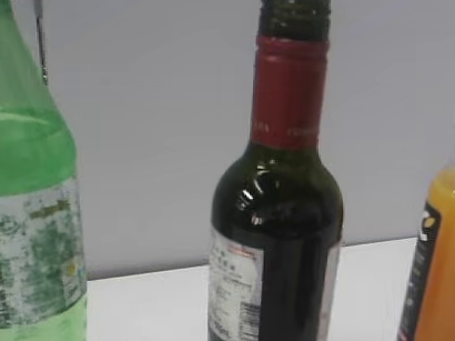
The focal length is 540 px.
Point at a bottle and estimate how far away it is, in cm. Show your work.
Location: (277, 202)
Opposite edges: (212, 233), (339, 238)
Size in the image = sqrt((339 - 212)^2 + (238 - 233)^2) = 127 px
Real size ≈ 5.6 cm
Depth = focal length * real size / size in the image = 540 * 5.6 / 127 = 23.8 cm
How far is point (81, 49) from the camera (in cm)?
35.9
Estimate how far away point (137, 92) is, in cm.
38.5
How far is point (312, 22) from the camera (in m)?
0.200
